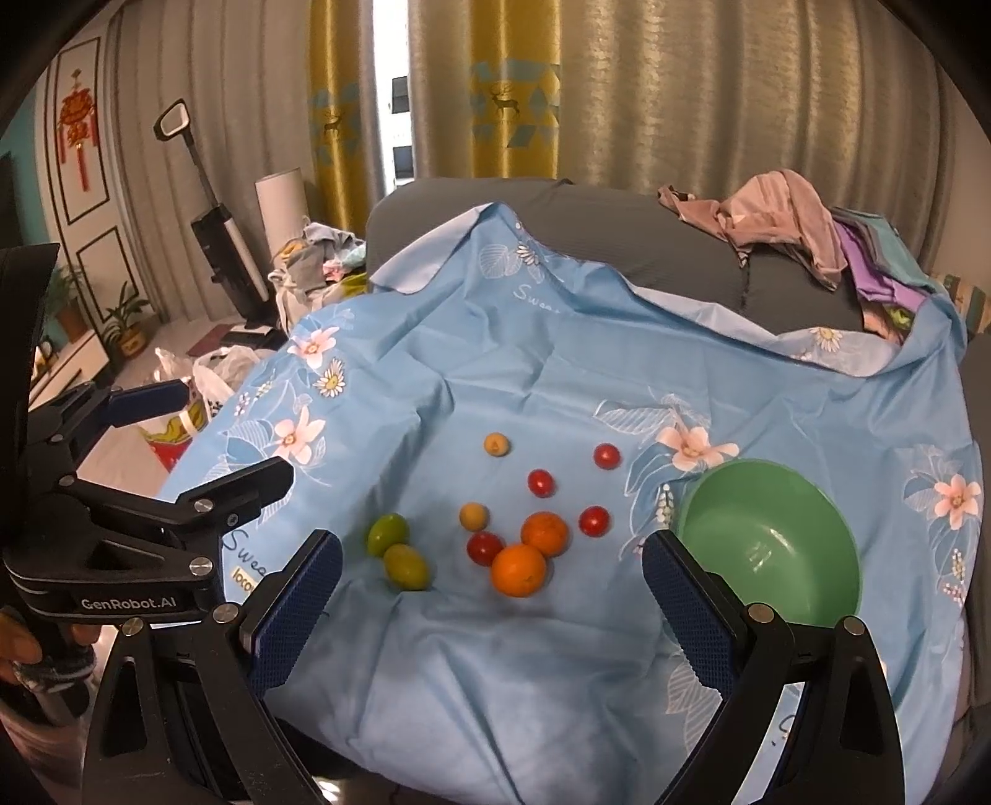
For the orange at (518, 571), is its width over 0.9 in? Answer yes or no.
yes

Work out how far the blue cloth at (469, 694) is from the orange at (518, 571).
About 4.2 in.

